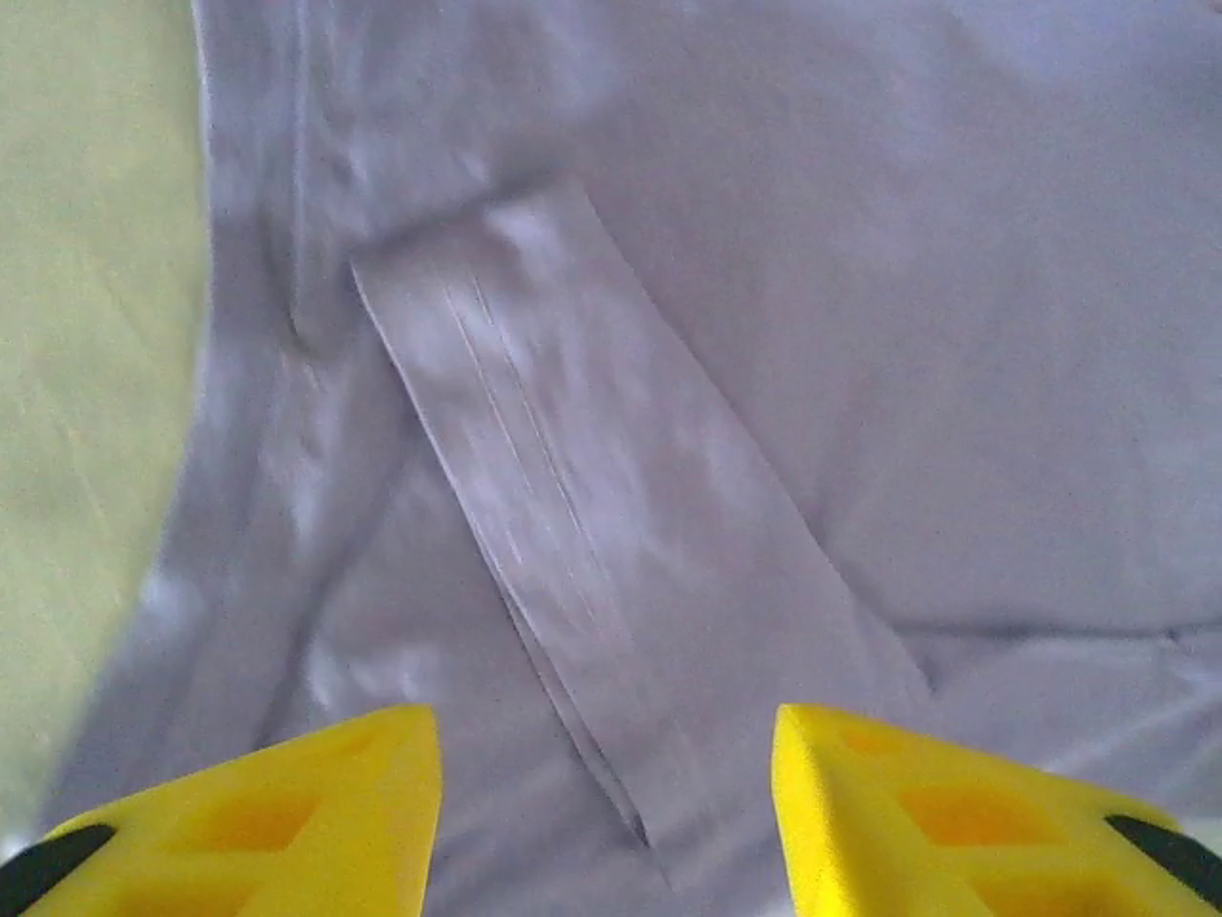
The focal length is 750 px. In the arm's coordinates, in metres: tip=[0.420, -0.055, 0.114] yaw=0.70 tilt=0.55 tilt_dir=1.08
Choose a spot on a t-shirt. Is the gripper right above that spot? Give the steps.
T-shirt: at (860, 287)
Where the gripper would land: (399, 525)
Offset right in the image ≈ 0.137 m
Offset up in the image ≈ 0.051 m
Image right, in the arm's axes = (cos(yaw), sin(yaw)) = (cos(0.70), sin(0.70)) = (0.765, 0.644)
Image up, in the arm's axes = (-sin(yaw), cos(yaw)) = (-0.644, 0.765)
Move = offset right · image right + offset up · image up = 0.137 · (0.765, 0.644) + 0.051 · (-0.644, 0.765) = (0.072, 0.127) m
New position = tip + move = (0.420, -0.055) + (0.072, 0.127) = (0.492, 0.072) m
Length of the move = √(0.072² + 0.127²) = 0.146 m
Lined up (within 0.02 m)? 0.146 ≥ 0.02, so no
